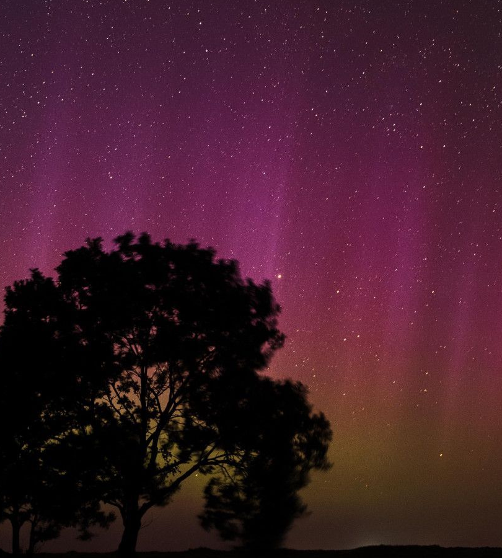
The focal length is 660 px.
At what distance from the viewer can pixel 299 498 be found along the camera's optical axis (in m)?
25.2

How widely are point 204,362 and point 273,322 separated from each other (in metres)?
3.02

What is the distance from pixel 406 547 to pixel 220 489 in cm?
2678

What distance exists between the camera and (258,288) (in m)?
24.9

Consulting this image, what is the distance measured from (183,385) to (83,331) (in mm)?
4082

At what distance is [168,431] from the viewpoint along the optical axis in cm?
2406

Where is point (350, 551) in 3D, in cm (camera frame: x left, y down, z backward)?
(-665, 1826, -4571)

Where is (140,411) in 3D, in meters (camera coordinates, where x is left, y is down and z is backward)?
(3.95, 4.75, -23.87)

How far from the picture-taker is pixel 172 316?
2362 centimetres

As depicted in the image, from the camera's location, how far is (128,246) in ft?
79.8

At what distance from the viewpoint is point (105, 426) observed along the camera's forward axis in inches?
909

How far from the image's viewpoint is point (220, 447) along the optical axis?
23.9 metres

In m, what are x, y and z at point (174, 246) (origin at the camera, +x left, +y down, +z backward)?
(2.84, -1.20, -24.44)

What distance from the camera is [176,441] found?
78.3 ft

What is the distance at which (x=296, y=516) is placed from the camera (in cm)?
2540

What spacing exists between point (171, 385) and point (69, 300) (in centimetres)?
479

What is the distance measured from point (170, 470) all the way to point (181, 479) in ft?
2.20

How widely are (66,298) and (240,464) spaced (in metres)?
8.76
